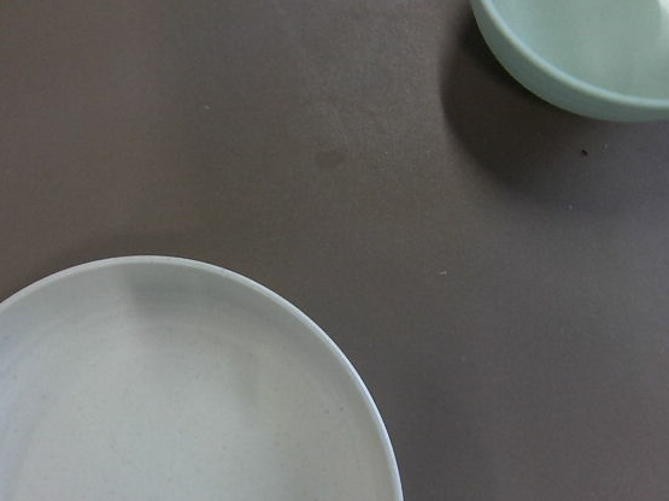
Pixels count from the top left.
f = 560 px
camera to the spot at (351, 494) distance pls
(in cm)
Maybe 22.4 cm.
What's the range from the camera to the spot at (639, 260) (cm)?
Roughly 23.4 cm.
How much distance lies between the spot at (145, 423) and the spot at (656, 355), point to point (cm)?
The distance is about 21.5 cm.
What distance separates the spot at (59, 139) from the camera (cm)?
The depth is 26.1 cm.
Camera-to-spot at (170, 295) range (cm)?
I'd estimate 23.5 cm.
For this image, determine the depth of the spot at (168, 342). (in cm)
Maybe 24.1 cm.
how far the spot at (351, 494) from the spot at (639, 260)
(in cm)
Straight line: 15.4 cm.
